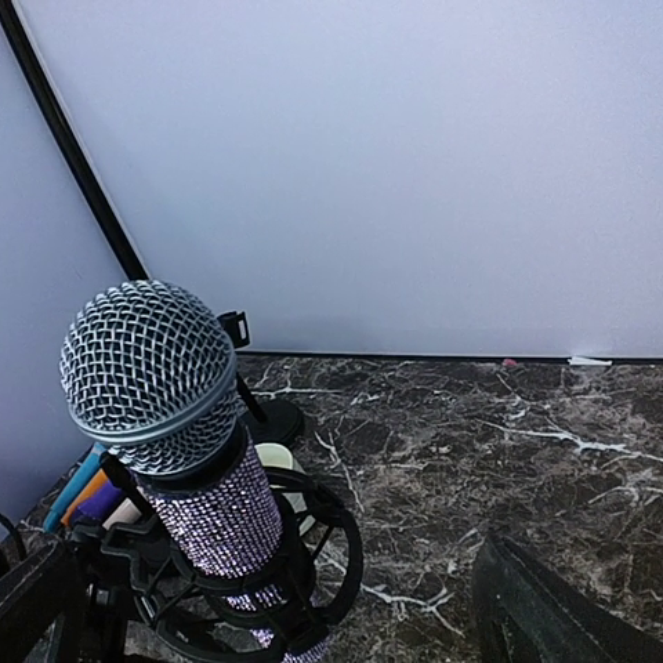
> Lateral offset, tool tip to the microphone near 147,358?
3.6 cm to the left
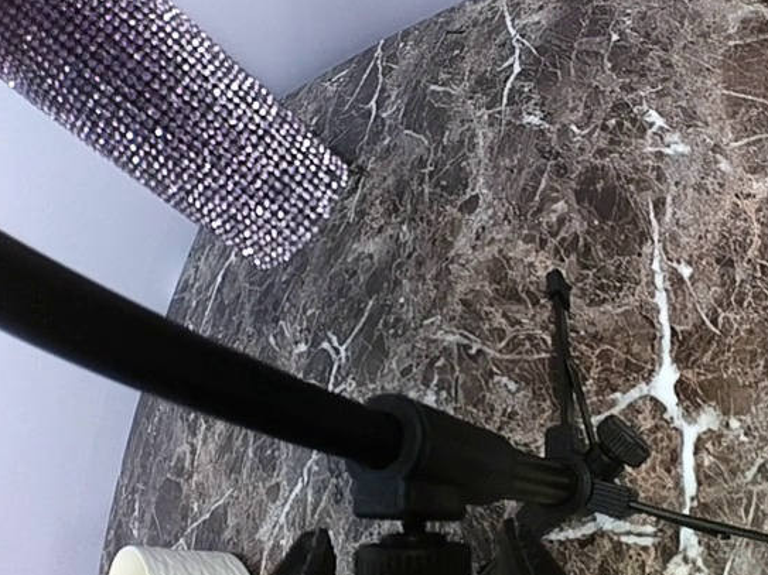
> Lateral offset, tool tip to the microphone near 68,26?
6.6 cm to the left
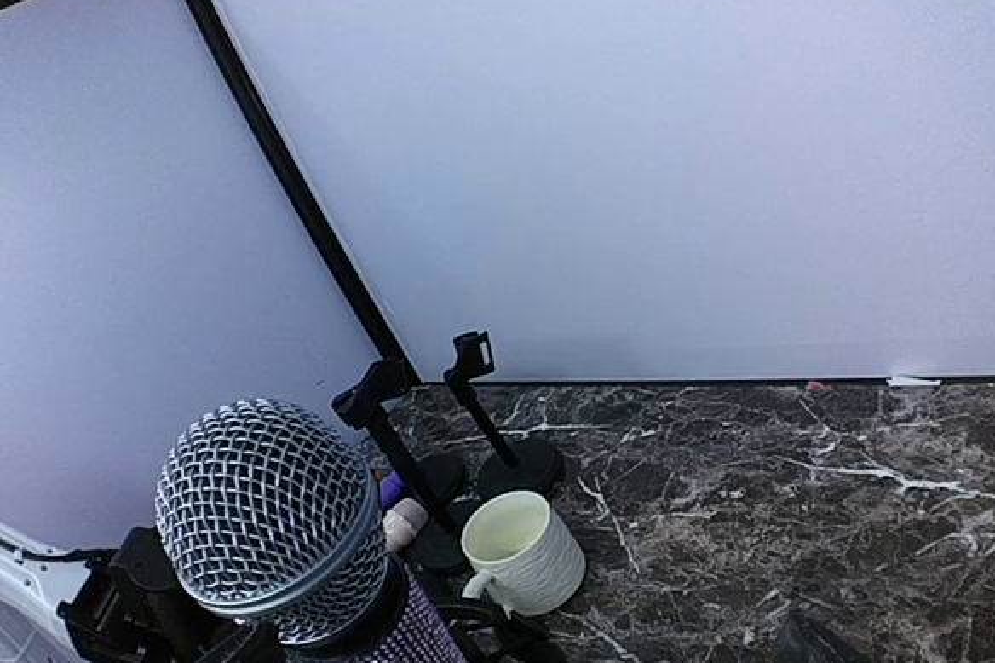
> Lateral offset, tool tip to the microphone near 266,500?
5.2 cm to the left
